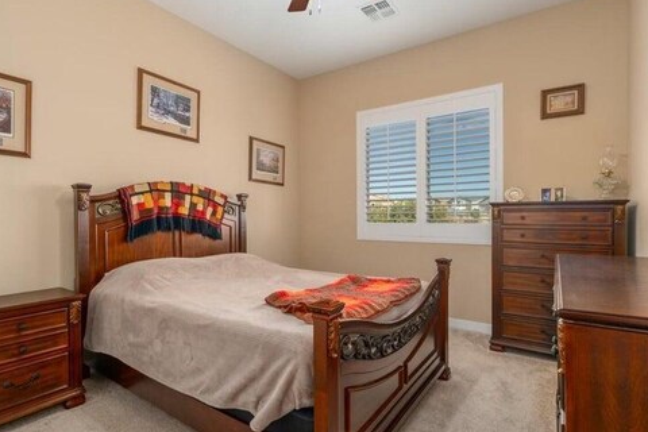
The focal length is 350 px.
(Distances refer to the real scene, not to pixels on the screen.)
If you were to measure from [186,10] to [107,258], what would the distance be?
2451mm

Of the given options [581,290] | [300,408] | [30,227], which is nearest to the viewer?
[581,290]

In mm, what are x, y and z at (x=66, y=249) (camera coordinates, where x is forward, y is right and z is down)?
(2631, -1984, 253)

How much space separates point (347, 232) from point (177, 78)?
268 centimetres

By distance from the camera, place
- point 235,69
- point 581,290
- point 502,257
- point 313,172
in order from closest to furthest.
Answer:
point 581,290 → point 502,257 → point 235,69 → point 313,172

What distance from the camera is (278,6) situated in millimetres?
3298

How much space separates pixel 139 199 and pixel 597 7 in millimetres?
4386

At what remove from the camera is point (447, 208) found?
3.93 meters

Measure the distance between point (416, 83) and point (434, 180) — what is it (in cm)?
117

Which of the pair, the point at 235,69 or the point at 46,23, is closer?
the point at 46,23

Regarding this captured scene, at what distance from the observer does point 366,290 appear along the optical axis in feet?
7.95

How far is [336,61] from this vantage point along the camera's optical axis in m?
4.49

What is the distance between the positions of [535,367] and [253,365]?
2.48 metres

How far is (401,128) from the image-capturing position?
4.23 meters

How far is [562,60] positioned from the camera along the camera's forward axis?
338 centimetres

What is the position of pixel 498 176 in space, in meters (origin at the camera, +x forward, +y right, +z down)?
(3.65, 1.78, -0.41)

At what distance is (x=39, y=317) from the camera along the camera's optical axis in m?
2.10

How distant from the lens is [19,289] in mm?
2392

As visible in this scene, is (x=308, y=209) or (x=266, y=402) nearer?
(x=266, y=402)

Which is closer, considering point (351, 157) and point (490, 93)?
point (490, 93)

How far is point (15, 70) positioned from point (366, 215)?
3592 mm

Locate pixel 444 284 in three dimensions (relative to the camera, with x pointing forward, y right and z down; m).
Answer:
(2.69, 0.91, 0.51)

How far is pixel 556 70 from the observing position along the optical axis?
3.40m
